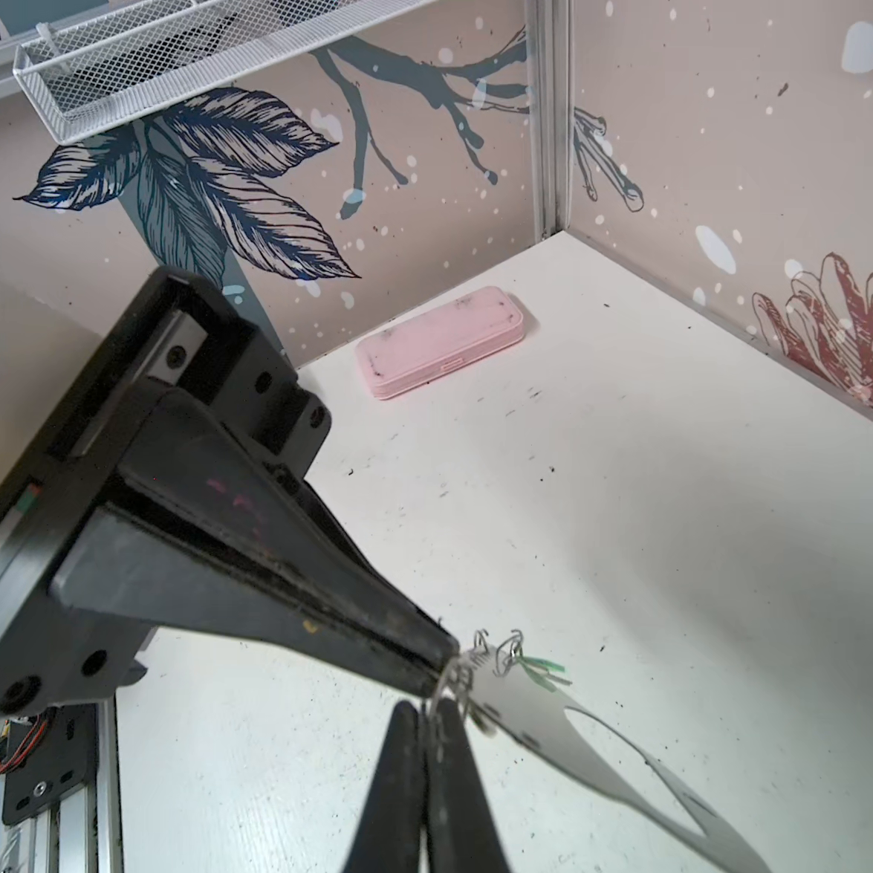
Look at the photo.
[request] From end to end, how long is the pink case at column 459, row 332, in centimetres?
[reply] 20.5 centimetres
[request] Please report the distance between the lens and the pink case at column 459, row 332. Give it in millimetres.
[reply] 612 millimetres
